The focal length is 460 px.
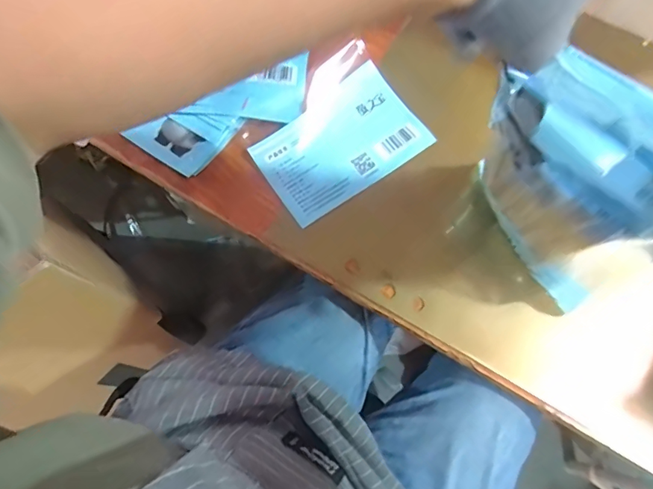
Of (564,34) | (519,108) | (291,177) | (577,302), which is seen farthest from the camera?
(291,177)

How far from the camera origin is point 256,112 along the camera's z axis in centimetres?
54.8

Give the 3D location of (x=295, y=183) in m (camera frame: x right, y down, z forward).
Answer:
(-0.036, -0.071, 0.539)

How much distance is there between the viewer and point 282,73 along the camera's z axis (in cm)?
55.2

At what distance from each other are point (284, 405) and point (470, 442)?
0.195m

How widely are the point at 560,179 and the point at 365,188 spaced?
0.263 metres

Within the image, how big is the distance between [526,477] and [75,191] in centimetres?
112.2

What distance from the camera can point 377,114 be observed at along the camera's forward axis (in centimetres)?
56.7

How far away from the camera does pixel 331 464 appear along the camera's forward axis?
1.323 feet

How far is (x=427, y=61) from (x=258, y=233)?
0.312 metres

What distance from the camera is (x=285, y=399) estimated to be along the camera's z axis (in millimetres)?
420

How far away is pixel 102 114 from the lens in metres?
0.192

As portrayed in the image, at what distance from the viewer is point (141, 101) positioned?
0.196m

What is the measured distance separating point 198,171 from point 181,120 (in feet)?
0.218

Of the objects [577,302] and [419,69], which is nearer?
[577,302]

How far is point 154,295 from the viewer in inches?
39.08

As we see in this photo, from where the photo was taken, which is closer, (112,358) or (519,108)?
(519,108)

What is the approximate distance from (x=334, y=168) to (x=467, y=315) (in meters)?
0.227

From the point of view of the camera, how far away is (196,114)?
1.787 feet

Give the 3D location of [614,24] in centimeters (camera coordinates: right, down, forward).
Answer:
(38.0, -29.0, 60.7)

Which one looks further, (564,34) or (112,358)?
(112,358)

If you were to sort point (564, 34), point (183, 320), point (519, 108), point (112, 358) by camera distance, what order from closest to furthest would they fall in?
point (564, 34) < point (519, 108) < point (112, 358) < point (183, 320)

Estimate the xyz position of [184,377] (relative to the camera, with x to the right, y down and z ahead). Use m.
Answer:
(-0.137, 0.129, 0.443)
